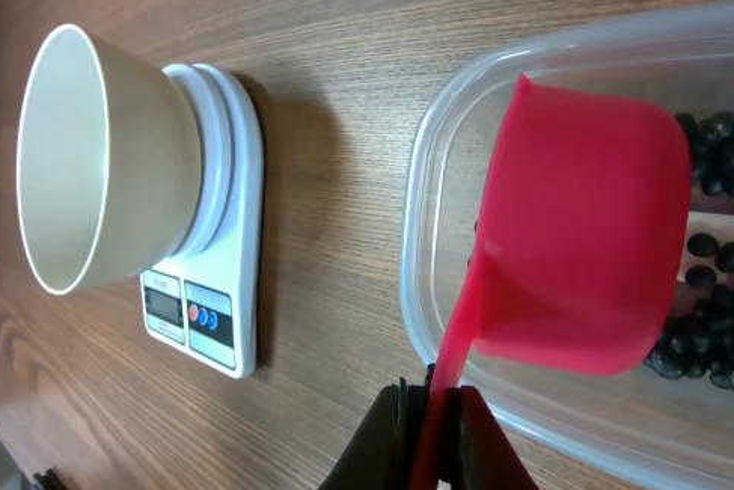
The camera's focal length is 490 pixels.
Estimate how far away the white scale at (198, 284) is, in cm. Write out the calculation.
Real size ≈ 21.6 cm
Edge pixels: (196, 357), (208, 65)
Size in pixels = √((208 − 196)² + (357 − 65)²) = 292 px
Depth = focal length × real size ÷ size in pixels = 490 × 21.6 ÷ 292 = 36.2 cm
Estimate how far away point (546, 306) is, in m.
0.125
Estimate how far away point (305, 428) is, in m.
0.320
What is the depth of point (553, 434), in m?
0.146
